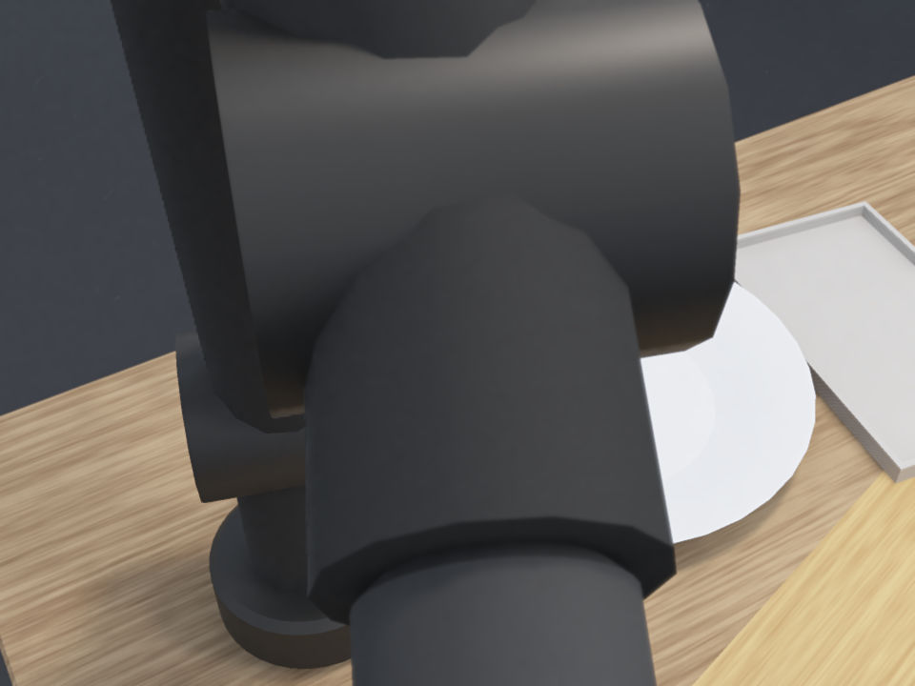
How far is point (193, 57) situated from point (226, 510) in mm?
349

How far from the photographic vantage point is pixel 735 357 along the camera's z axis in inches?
25.50

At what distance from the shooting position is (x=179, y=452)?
61.6 cm

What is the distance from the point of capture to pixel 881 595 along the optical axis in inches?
21.51

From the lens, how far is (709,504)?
1.858 feet

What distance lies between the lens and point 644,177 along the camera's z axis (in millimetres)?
170

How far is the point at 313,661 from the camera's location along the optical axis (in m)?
0.514

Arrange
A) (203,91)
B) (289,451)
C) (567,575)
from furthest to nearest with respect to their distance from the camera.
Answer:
(289,451), (203,91), (567,575)

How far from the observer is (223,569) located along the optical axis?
519 mm

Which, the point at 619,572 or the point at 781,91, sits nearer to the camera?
the point at 619,572

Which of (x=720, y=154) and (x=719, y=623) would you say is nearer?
(x=720, y=154)

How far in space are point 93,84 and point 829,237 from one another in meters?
1.650

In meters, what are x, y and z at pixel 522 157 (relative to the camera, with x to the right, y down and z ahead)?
(0.009, -0.026, 0.167)

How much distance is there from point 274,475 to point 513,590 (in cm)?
30.9

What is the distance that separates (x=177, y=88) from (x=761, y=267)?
49.8 centimetres

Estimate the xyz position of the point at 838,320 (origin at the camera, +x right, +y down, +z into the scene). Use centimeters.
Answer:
(22.1, -1.3, 68.0)

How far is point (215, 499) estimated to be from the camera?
448 millimetres

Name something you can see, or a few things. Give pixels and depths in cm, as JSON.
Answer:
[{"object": "tray", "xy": [846, 318], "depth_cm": 68.1}]
